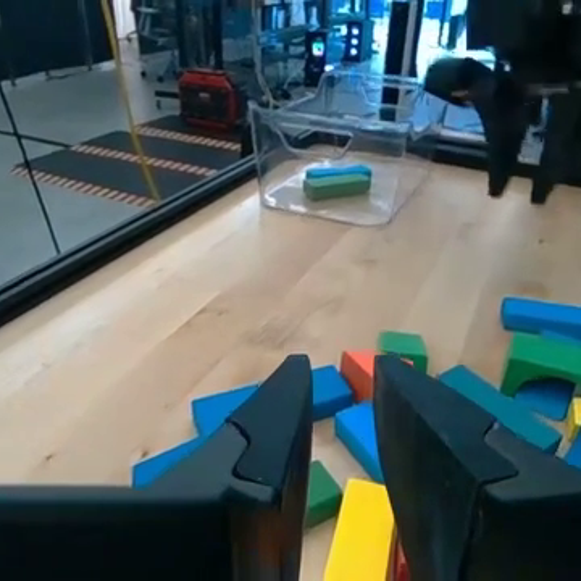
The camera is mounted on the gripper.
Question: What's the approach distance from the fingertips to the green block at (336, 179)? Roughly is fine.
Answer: 0.44 m

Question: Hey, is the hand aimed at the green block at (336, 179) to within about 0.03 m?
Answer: no

